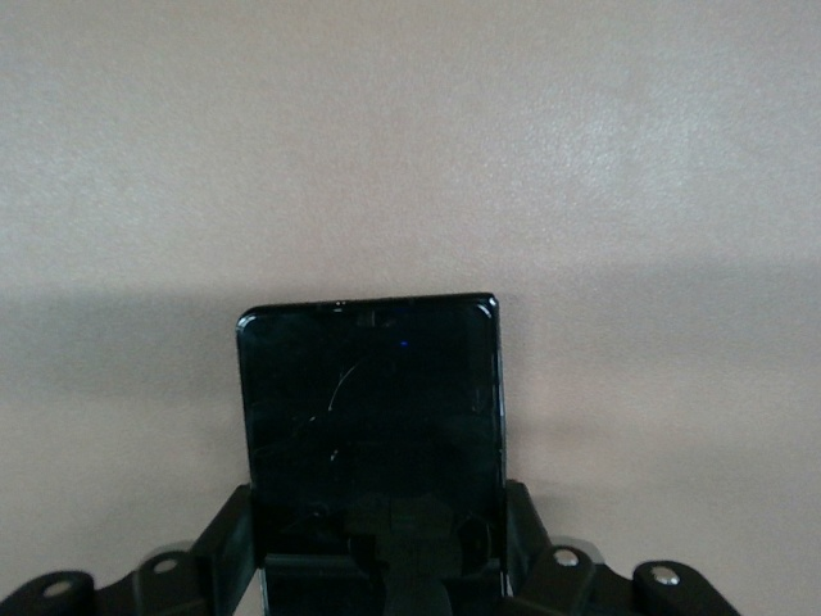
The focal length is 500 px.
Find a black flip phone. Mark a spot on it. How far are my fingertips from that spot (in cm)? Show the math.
Where the fingertips would meet: pixel (383, 501), depth: about 16.4 cm
Black flip phone: pixel (372, 398), depth: about 13.5 cm
Ahead = object depth - fingertip depth = 13.5 - 16.4 = -2.9 cm
Right of the fingertips: about -0.1 cm
Down from the fingertips: about -3.9 cm
Straight-line distance = sqrt(ahead^2 + right^2 + down^2) = sqrt((-2.9)^2 + (-0.1)^2 + (-3.9)^2) = 4.9 cm
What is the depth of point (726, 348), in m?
0.142
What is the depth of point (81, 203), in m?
0.135
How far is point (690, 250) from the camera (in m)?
0.139
